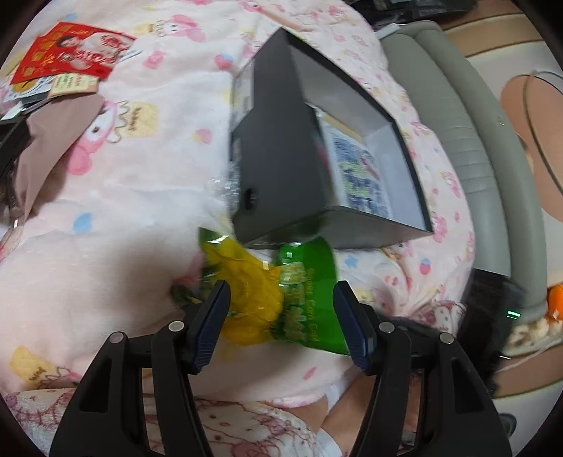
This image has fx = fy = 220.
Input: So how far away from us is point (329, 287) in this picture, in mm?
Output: 152 mm.
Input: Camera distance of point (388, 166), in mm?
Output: 367 mm.
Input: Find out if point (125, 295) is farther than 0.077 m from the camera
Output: Yep.
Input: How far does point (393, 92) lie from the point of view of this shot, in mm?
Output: 565 mm.
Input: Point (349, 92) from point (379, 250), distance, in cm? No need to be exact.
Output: 27 cm.
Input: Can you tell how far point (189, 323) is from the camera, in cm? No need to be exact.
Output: 8 cm.
